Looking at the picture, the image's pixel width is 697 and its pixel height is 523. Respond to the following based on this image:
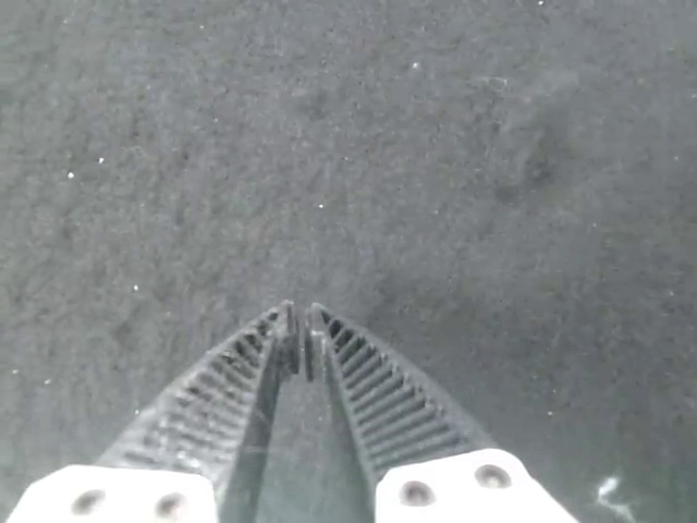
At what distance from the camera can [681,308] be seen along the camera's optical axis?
5.86 inches

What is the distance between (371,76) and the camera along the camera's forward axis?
0.166 metres

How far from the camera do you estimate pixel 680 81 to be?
6.32 inches

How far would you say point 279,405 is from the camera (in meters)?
0.150

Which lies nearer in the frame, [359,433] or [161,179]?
[359,433]

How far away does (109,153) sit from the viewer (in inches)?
6.55

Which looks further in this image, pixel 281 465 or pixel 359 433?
pixel 281 465

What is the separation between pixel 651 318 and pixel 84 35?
0.208 m

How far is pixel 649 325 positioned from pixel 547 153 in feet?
0.199

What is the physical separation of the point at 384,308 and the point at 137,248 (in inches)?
3.22

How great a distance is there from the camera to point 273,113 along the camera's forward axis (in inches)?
6.54

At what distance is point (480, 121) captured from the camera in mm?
162

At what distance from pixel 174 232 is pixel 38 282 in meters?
0.046

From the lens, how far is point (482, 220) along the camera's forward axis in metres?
0.157

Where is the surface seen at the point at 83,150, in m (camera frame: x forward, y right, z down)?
(0.167, -0.087, -0.035)

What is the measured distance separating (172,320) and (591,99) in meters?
0.152

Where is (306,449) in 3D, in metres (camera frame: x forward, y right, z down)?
(0.148, -0.011, 0.058)

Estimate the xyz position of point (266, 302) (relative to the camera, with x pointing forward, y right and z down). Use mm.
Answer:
(156, -24, 15)

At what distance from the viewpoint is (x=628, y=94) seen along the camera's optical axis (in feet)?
0.528

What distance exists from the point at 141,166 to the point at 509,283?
125mm

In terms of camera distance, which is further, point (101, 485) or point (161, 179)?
point (161, 179)
